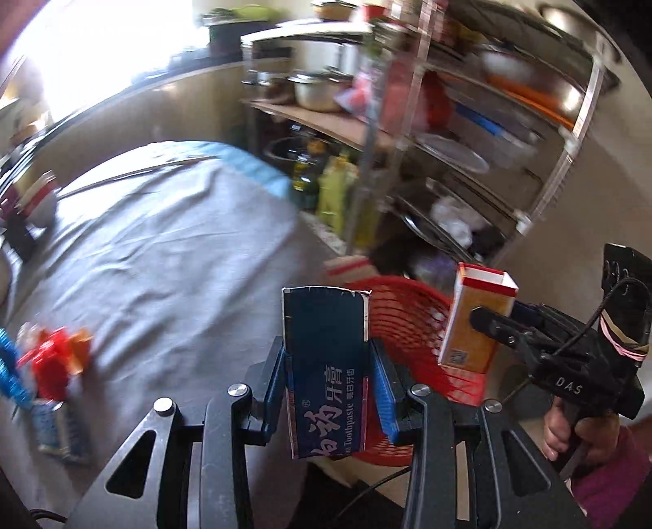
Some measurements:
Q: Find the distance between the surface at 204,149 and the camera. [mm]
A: Looks like 436 mm.
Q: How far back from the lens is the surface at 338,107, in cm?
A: Looks like 65.7 cm.
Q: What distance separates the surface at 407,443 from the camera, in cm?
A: The surface at 407,443 sits about 6.3 cm away.
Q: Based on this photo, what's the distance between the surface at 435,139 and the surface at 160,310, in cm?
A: 61.7 cm or so.
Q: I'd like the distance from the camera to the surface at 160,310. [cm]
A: Estimated at 22.0 cm.
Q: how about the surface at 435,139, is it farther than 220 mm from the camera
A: yes
